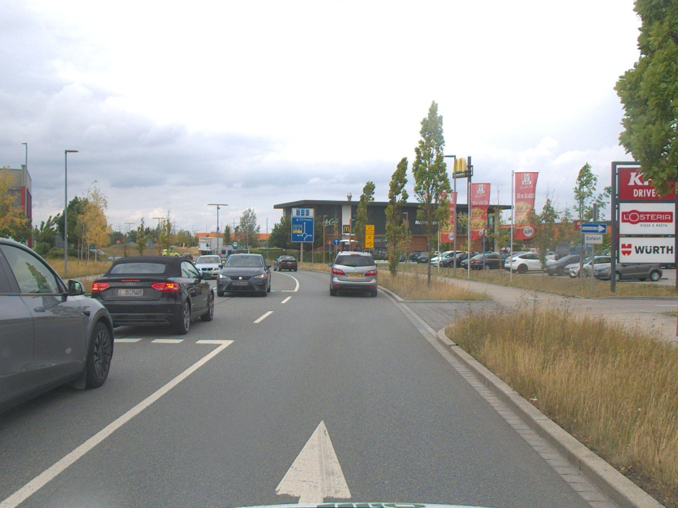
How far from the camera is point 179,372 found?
8667mm

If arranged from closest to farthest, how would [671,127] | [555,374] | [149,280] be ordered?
[671,127] → [555,374] → [149,280]

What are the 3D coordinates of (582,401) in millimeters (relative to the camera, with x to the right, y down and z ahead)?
(2286, 1325, 6440)

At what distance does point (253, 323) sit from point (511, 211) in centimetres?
3002

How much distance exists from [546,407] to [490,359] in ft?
9.39

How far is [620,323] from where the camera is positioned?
10.7m

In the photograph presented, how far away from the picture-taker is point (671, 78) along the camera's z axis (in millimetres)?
5782

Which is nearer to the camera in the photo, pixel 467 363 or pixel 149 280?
pixel 467 363

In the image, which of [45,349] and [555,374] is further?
[555,374]

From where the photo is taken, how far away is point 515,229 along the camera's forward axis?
42057mm

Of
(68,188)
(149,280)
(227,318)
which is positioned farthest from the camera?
(68,188)

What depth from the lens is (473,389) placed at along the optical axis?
8075 mm

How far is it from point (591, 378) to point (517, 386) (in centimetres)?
94

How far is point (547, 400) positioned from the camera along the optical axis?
665cm

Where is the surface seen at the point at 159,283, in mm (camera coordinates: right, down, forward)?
(-3192, 497, 12110)

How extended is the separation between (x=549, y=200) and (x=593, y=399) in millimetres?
33890

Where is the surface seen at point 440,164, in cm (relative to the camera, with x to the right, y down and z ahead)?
(395, -334, 2660)

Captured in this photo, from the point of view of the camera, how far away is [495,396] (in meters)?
7.67

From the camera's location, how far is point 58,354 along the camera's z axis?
6.53 m

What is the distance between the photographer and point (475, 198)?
49361mm

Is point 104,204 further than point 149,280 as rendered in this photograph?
Yes

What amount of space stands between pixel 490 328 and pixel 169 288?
5.64 metres

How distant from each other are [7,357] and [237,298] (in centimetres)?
1731
